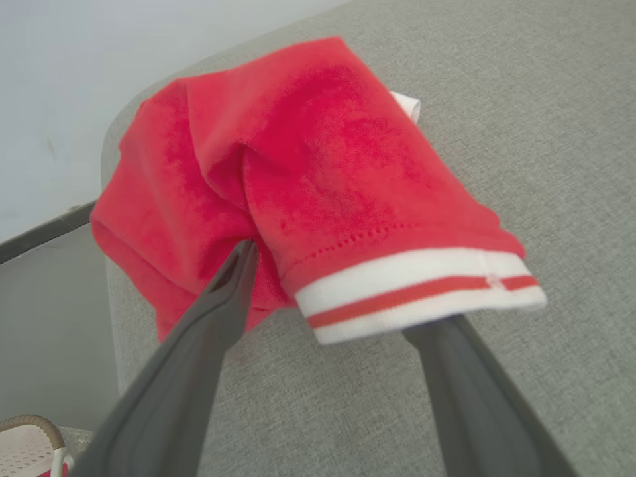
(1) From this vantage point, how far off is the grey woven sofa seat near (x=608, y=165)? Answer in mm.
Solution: 205 mm
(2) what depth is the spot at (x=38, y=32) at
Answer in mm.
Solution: 443 mm
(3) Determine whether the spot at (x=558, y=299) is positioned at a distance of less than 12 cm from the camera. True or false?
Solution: false
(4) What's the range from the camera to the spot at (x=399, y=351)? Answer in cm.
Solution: 16.4 cm
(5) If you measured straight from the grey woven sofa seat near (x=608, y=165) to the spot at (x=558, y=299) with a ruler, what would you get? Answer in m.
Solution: 0.099 m
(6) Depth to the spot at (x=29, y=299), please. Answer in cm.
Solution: 64.6 cm
